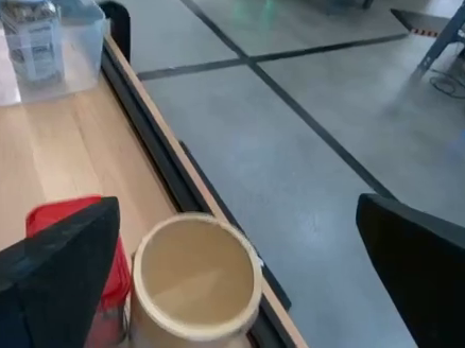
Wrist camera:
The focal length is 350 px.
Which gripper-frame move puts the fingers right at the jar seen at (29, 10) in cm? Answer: left by 17.1 centimeters, up by 7.3 centimeters, forward by 24.7 centimeters
